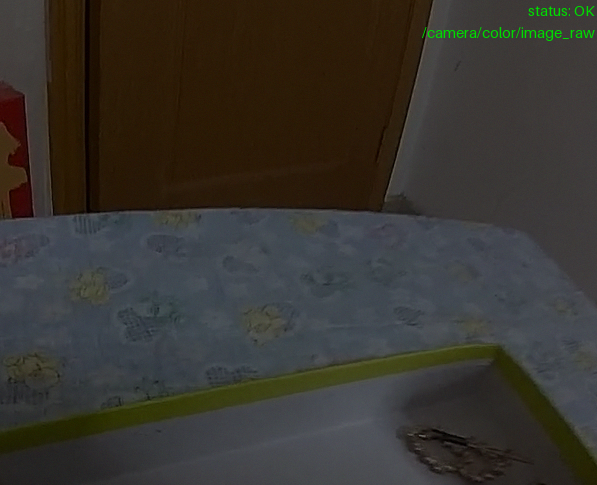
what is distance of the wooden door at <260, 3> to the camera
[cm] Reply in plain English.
Looks like 95.2 cm.
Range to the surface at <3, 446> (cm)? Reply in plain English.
It's about 14.0 cm away.
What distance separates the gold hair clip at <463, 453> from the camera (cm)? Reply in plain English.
Its depth is about 21.7 cm.
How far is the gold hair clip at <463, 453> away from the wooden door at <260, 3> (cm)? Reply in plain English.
They're about 91.7 cm apart.
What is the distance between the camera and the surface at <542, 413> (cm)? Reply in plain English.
Roughly 22.6 cm from the viewpoint.
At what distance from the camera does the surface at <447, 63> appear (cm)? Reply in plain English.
Close to 137.5 cm.
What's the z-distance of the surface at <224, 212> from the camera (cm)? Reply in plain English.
It's about 36.1 cm away.
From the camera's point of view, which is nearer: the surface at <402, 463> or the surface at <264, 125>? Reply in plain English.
That's the surface at <402, 463>.
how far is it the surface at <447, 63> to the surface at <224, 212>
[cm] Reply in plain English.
Roughly 121.1 cm in a straight line.
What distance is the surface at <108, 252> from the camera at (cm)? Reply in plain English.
Its depth is about 29.4 cm.
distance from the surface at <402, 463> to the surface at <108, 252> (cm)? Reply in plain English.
Roughly 19.3 cm.
